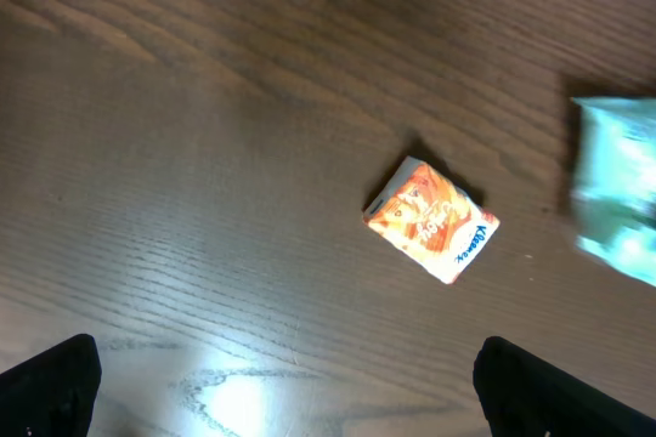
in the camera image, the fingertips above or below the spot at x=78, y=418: above
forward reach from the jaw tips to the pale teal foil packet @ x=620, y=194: 18.3 cm
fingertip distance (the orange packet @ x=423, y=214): 17.9 cm
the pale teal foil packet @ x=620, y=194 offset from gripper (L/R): right 23.4 cm
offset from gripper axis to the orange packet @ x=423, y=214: right 8.7 cm, down 3.4 cm
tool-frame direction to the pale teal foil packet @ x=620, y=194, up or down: down
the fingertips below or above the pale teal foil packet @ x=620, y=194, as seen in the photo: below
